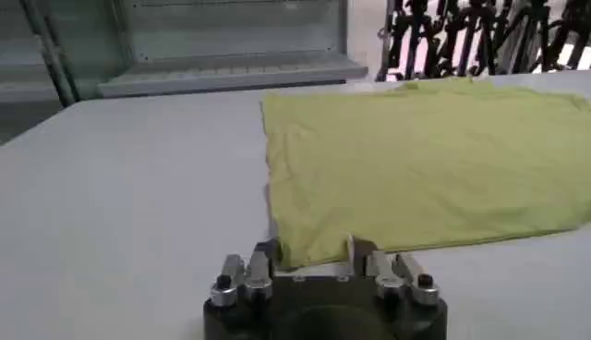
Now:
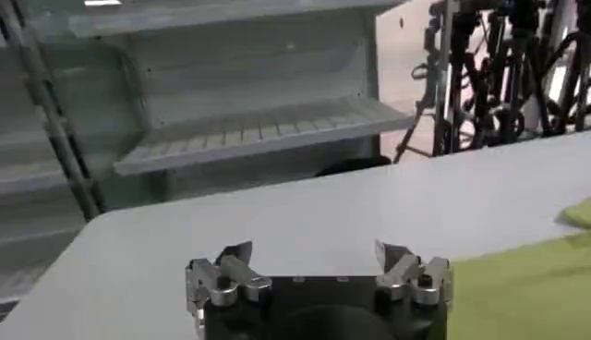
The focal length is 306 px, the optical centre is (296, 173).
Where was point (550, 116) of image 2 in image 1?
hidden
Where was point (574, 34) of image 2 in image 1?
[527, 9]
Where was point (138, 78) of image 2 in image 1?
[125, 13]
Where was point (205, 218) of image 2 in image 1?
[162, 105]
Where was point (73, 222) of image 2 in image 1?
hidden
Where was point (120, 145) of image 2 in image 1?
[106, 71]
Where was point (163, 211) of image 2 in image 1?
[133, 101]
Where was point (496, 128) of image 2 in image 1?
hidden
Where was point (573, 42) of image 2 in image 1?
[526, 16]
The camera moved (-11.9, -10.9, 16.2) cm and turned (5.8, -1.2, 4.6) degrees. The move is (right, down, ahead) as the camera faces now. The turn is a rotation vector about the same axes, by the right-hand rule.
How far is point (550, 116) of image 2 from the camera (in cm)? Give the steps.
Same point in image 1: hidden, so can't triangulate
Depth by eye ≈ 130.9 cm
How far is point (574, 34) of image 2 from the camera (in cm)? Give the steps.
Same point in image 1: (527, 9)
Lens distortion: small
Corrected for the turn = (527, 9) rotated by (-5.8, 1.2, -4.6) degrees = (513, 28)
Disparity in x = 513 - 574 = -61 px
Pixels from centre = 513 - 296 = 217 px
Depth = (focal length × move right - pixels from centre × move ahead) / disparity = (306 × (-11.9) - 217 × 16.2) / (-61) = (-3641.4 - 3515.4) / (-61) = -7156.8 / (-61) = 117.3 cm
